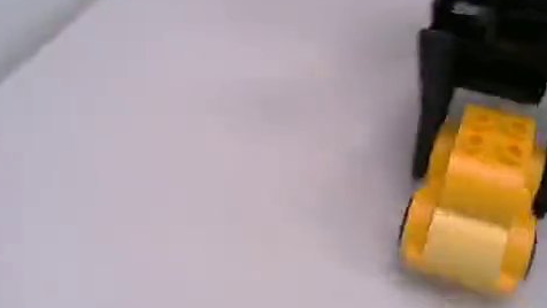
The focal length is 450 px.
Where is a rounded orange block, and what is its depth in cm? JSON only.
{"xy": [467, 233], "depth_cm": 19.8}
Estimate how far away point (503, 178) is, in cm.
18.9
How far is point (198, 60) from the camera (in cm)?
37.7
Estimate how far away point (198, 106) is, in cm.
33.8
